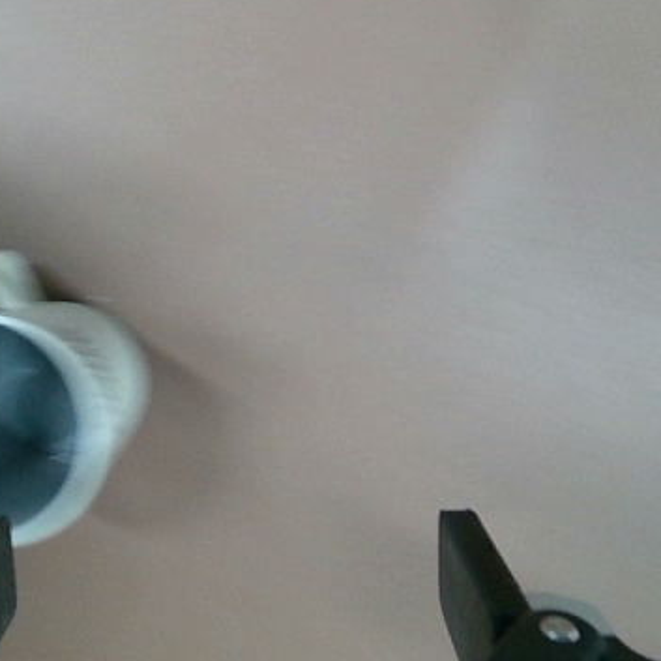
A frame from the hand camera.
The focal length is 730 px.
[request] Are my fingertips within 400 mm of the cup? Return a boolean.
[reply] true
